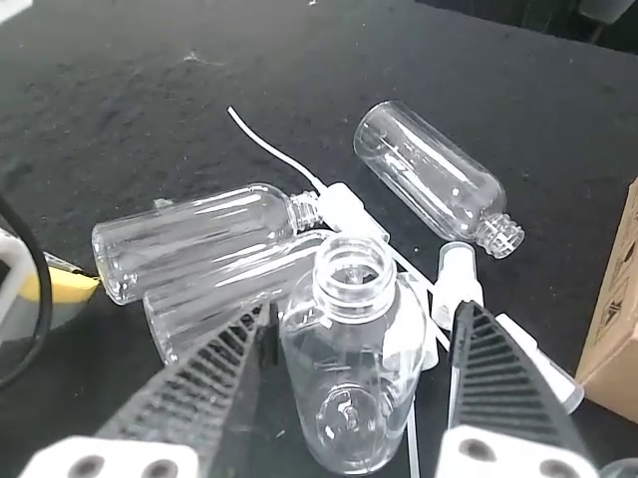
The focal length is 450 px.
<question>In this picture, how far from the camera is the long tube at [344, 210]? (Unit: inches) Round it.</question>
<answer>I'd say 9 in.</answer>
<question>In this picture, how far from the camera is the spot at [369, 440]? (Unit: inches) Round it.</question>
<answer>I'd say 6 in.</answer>
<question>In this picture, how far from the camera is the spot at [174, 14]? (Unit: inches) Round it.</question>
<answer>I'd say 16 in.</answer>
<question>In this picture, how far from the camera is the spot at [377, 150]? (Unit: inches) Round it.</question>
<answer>I'd say 10 in.</answer>
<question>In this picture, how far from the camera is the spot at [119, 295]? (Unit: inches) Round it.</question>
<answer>I'd say 8 in.</answer>
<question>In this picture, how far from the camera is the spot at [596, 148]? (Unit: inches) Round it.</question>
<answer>I'd say 11 in.</answer>
